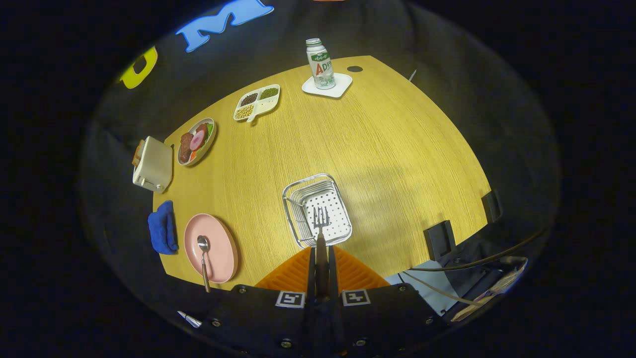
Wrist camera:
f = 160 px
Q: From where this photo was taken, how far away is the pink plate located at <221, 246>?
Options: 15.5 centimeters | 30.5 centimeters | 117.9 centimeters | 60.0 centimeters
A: 30.5 centimeters
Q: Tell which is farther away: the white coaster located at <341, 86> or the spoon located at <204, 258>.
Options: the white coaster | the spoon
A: the white coaster
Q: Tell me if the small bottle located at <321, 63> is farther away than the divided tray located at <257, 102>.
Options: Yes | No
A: No
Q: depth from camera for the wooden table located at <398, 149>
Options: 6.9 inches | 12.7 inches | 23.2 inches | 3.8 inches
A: 12.7 inches
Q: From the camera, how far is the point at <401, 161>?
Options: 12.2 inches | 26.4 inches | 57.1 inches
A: 12.2 inches
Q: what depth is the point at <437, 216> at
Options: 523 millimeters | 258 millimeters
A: 258 millimeters
